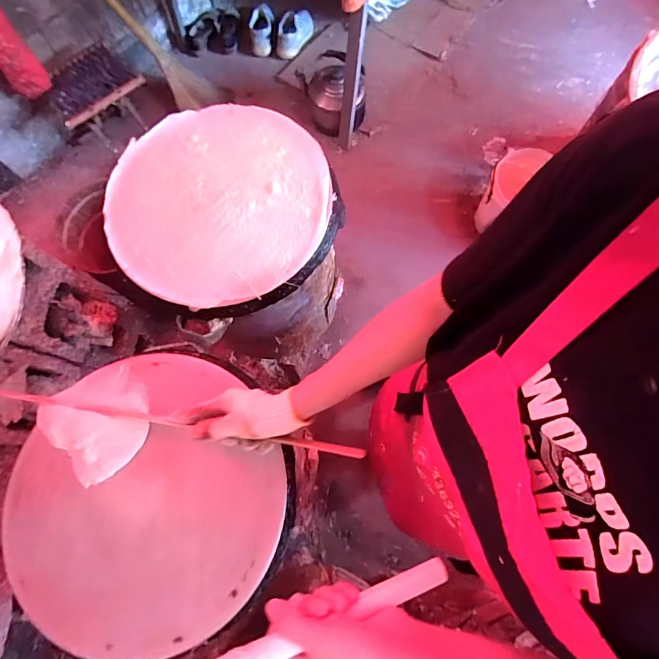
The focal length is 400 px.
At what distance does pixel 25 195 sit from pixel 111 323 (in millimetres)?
1130

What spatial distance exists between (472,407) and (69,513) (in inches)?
21.94

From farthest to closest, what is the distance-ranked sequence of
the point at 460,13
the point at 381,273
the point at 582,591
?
1. the point at 460,13
2. the point at 381,273
3. the point at 582,591

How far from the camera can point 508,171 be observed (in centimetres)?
135.3

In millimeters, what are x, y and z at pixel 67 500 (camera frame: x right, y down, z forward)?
(-356, 232, 562)

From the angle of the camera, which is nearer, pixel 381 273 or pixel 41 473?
pixel 41 473

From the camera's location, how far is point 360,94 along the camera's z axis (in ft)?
5.402

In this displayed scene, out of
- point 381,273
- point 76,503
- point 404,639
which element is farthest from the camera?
point 381,273

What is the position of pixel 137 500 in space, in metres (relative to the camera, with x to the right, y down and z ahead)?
(-0.264, 0.235, 0.564)

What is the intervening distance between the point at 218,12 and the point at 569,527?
8.027 feet

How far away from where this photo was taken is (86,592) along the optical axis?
0.538 meters

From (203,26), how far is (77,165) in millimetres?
907

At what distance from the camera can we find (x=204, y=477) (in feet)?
1.845

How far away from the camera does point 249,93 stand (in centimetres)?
172.7

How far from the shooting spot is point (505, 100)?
1.816 meters

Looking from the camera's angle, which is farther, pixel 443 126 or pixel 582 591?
pixel 443 126

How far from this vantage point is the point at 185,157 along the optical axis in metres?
0.691

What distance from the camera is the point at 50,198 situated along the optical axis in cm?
177.0

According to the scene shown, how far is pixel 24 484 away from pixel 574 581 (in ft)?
2.127

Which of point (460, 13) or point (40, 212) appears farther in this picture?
point (460, 13)

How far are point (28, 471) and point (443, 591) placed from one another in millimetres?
1198

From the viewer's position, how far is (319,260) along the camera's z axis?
2.170 feet

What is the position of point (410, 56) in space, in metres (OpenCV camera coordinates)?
(0.395, -1.310, 1.870)
